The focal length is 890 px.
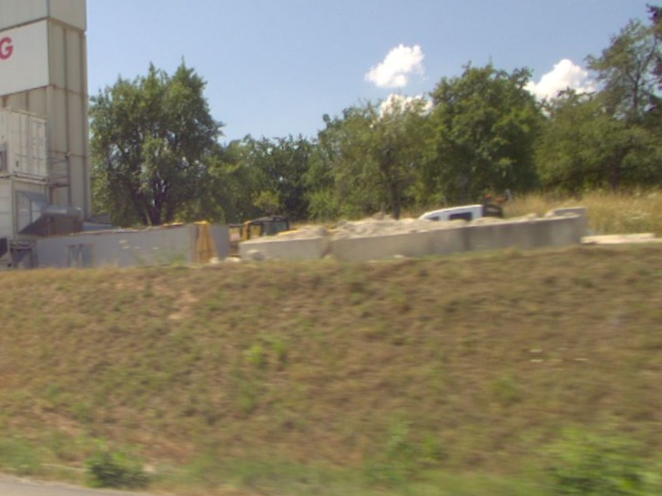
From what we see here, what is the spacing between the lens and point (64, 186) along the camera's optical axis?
41.2 m

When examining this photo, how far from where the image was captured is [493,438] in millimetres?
10738

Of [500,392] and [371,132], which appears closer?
[500,392]

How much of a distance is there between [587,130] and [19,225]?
108ft

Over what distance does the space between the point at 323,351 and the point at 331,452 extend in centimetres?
235

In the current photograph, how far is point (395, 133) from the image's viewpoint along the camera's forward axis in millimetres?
48082

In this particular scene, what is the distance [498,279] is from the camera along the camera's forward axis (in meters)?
13.5

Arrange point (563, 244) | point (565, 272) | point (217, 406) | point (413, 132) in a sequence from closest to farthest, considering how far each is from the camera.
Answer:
point (217, 406) < point (565, 272) < point (563, 244) < point (413, 132)

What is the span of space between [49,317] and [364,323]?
554 centimetres

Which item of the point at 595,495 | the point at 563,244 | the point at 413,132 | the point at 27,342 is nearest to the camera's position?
the point at 595,495

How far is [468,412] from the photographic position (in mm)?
11219

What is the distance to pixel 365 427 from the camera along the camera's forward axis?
11256 millimetres

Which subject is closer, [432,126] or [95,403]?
[95,403]

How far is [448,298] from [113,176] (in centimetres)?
3960

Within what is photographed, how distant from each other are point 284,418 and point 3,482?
4415mm

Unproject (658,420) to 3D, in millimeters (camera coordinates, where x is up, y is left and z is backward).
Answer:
(-1830, -3444, -10655)

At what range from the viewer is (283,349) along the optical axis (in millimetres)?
13133

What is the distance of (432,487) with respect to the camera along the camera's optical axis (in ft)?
30.5

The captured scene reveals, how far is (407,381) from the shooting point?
1197cm

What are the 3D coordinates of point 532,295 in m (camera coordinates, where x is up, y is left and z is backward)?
(-0.64, -2.63, -13.10)

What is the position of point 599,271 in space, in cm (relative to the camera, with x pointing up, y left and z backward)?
(-35, -349, -1321)

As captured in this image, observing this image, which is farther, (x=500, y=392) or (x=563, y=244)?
(x=563, y=244)

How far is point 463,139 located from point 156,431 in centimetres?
4285
